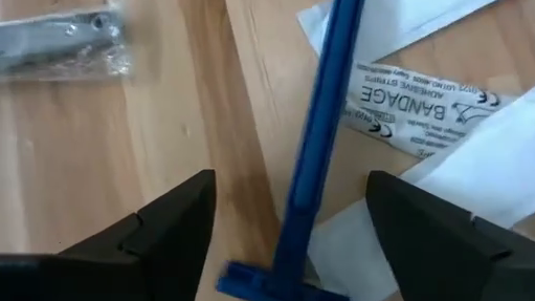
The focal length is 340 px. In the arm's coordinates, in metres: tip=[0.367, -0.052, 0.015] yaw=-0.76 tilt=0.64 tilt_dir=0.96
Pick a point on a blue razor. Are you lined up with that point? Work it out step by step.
Blue razor: pixel (315, 151)
Spot straight below the gripper: (295, 192)
Offset right in the picture: about 0.007 m
Offset up in the picture: about 0.010 m
Picture right, in the arm's axes = (cos(yaw), sin(yaw)) = (cos(-0.76), sin(-0.76)) = (0.725, -0.689)
Picture up, in the arm's axes = (-sin(yaw), cos(yaw)) = (0.689, 0.725)
Move = offset right * picture right + offset up * picture up = 0.007 * (0.725, -0.689) + 0.010 * (0.689, 0.725) = (0.012, 0.002) m
New position = tip + move = (0.367, -0.052) + (0.012, 0.002) = (0.379, -0.050) m
Length of the move = sqrt(0.012^2 + 0.002^2) = 0.012 m
Lined up (within 0.02 m)? 0.012 < 0.02, so yes
